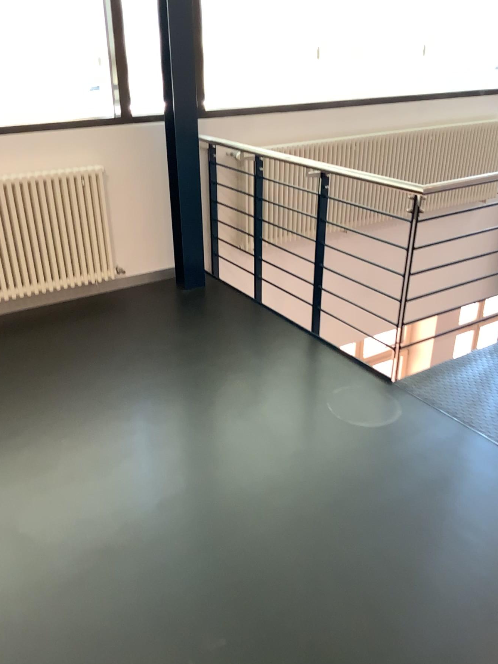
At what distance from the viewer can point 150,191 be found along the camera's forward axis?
13.4 feet

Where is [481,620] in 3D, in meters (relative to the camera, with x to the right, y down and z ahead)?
(0.69, 0.86, 1.78)

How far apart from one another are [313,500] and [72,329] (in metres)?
1.96

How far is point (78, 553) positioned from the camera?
201 cm

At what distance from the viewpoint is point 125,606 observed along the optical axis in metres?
1.82

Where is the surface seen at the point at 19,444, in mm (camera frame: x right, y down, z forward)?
(-993, 483, 2557)

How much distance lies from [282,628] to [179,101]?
124 inches

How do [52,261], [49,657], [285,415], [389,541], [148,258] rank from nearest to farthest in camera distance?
[49,657], [389,541], [285,415], [52,261], [148,258]

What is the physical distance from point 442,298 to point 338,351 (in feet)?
2.07

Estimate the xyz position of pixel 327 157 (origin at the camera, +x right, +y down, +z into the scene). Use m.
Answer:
(0.62, -1.38, 4.72)

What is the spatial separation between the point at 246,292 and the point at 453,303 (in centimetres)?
144

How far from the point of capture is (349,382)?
10.0ft

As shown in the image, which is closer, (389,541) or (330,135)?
(389,541)

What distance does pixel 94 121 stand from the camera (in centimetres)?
367

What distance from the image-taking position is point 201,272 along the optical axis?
438cm

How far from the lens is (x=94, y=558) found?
6.53 feet

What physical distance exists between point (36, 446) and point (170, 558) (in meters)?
0.89

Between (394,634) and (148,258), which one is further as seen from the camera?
(148,258)

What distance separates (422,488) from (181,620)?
106 centimetres

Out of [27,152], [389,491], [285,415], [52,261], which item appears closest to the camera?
[389,491]

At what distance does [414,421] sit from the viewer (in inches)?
108

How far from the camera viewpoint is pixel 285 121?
4.62 m

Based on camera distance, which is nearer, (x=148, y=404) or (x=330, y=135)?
(x=148, y=404)
